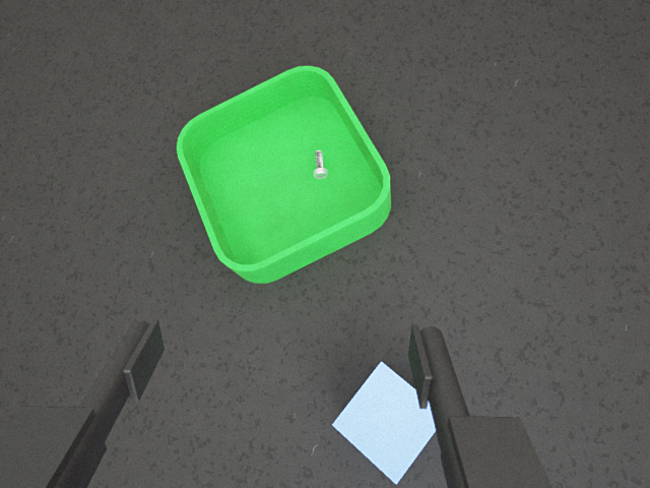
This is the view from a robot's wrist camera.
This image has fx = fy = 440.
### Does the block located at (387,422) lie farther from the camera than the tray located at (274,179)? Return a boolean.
False

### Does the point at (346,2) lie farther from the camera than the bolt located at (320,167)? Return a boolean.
True

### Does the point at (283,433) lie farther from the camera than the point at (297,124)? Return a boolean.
False

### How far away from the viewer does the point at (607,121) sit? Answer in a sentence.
The point at (607,121) lies at roughly 327 mm from the camera.

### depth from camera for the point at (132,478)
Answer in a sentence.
The estimated depth of the point at (132,478) from the camera is 299 mm.

